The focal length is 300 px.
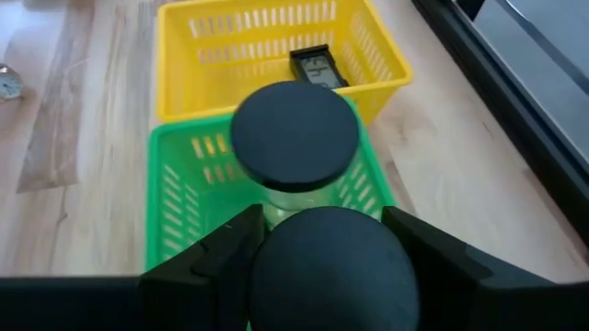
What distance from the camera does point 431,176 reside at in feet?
0.691

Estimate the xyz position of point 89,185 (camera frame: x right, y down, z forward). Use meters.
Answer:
(-0.142, 0.013, 0.207)

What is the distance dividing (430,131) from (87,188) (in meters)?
0.252

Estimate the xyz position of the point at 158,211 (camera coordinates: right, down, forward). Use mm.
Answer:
(-63, 21, 139)

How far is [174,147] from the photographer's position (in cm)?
16.4

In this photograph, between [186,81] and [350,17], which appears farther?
[350,17]

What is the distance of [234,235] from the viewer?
0.080 metres

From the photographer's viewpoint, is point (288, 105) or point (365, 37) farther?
point (365, 37)

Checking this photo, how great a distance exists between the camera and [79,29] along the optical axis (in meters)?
0.293

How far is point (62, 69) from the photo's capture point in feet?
0.870

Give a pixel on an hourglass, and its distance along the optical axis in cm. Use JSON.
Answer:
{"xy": [294, 151], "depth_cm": 10.0}

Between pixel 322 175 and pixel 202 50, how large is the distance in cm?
19.6

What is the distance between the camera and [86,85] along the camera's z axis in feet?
0.836

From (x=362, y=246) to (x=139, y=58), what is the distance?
0.921 feet

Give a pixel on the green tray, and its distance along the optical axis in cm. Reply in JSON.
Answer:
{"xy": [175, 184], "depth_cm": 16.4}

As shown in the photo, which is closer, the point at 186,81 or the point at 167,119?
the point at 167,119

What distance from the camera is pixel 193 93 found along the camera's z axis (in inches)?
8.97

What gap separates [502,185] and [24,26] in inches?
17.58

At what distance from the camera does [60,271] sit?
178mm
